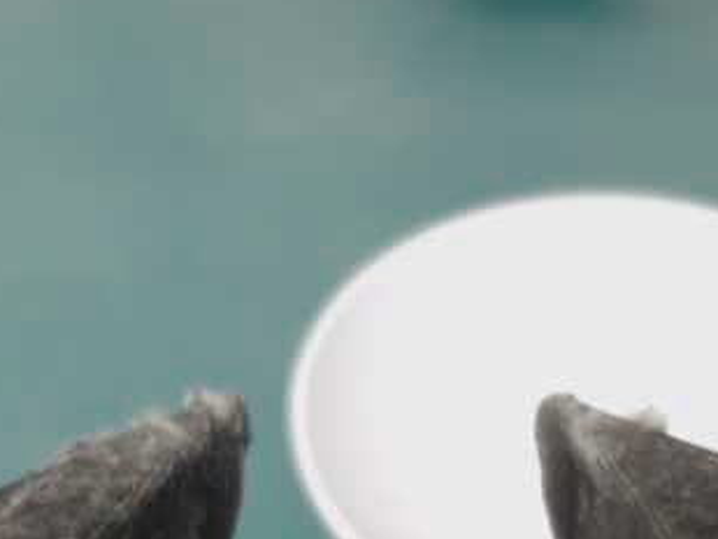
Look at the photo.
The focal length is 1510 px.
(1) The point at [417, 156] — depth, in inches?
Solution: Approx. 21.8 in
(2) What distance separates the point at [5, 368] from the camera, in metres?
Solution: Approx. 0.473 m
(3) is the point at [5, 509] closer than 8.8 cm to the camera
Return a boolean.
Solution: False
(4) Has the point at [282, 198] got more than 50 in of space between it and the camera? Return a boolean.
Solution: False
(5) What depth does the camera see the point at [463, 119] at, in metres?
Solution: Approx. 0.571 m
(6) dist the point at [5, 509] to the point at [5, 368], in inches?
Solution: Approx. 14.6 in
